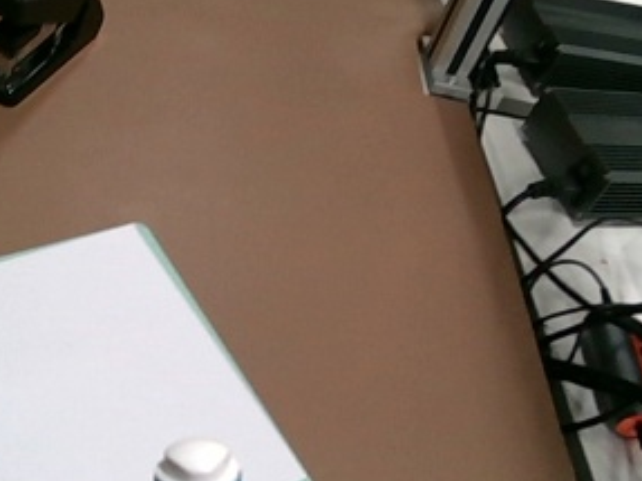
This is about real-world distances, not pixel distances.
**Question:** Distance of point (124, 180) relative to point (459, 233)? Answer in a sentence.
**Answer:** The distance of point (459, 233) from point (124, 180) is about 264 mm.

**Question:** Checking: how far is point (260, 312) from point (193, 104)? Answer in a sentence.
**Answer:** The straight-line distance between point (260, 312) and point (193, 104) is 212 mm.

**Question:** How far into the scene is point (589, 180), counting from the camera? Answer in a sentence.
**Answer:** From the lens, point (589, 180) is about 737 mm away.

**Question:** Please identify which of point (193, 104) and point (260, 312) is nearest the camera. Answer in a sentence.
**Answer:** From the camera's viewpoint, the closer of point (193, 104) and point (260, 312) is point (260, 312).

